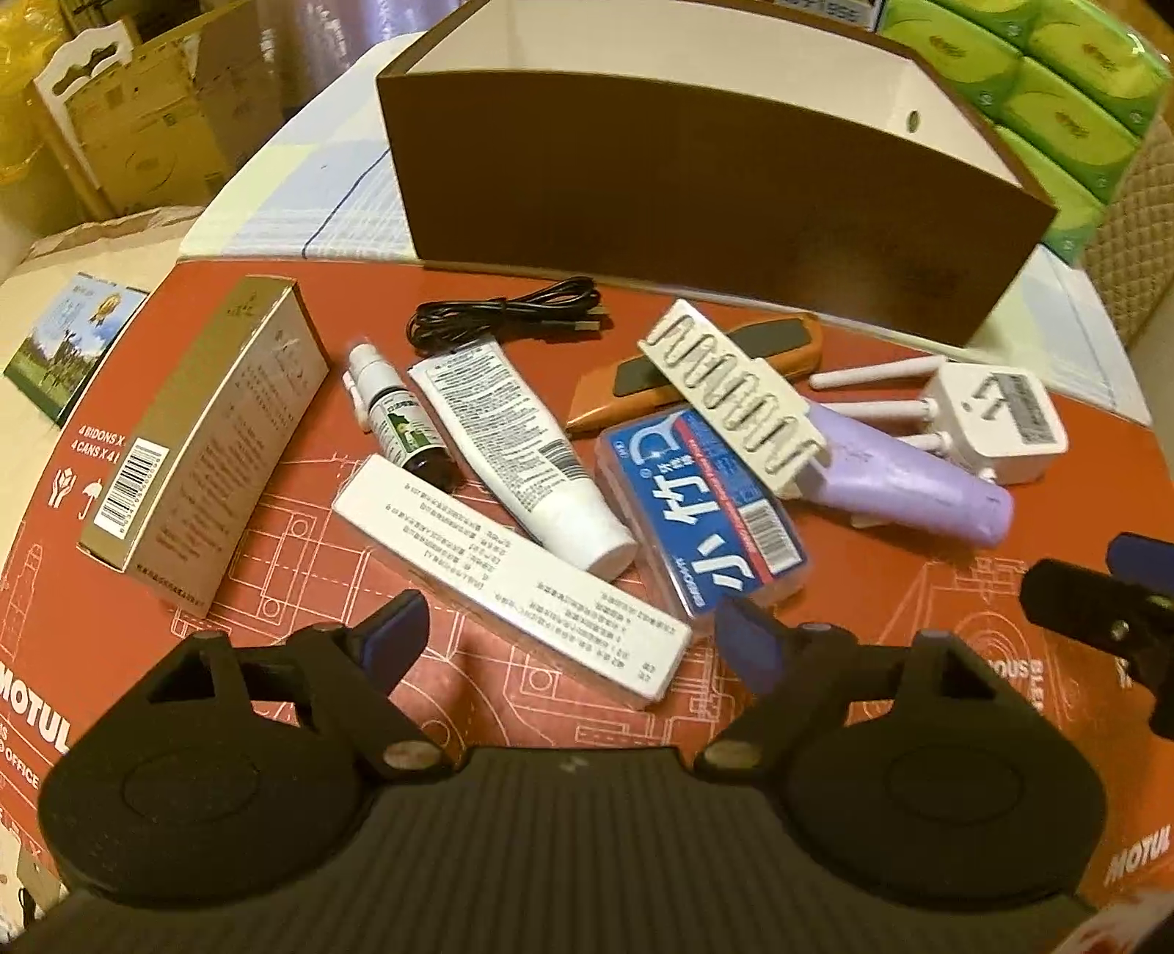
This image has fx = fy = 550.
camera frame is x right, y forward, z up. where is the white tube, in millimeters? (-25, 220, 8)
